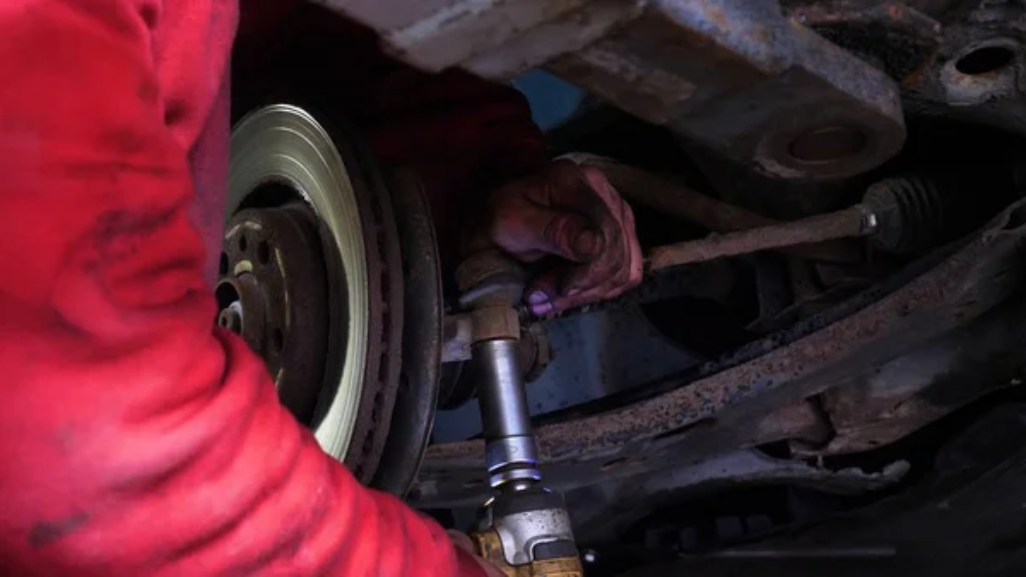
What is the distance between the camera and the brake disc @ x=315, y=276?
~1185 mm

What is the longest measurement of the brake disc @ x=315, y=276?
~264 mm

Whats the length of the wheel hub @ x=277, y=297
~148 mm

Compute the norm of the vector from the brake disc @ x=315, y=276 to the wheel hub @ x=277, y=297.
~30 mm

